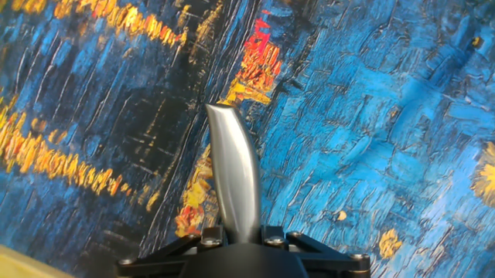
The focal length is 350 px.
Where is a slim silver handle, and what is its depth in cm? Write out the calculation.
Pixel: (234, 158)
Opposite edges: (213, 175), (258, 170)
Size in pixels = √((258 - 213)² + (175 - 170)²) = 45 px
Real size ≈ 2.2 cm
Depth = focal length · real size / size in pixels = 350 · 2.2 / 45 = 17.1 cm
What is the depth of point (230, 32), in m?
0.291
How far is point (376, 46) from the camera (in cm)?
28.9
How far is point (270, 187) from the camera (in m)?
0.300
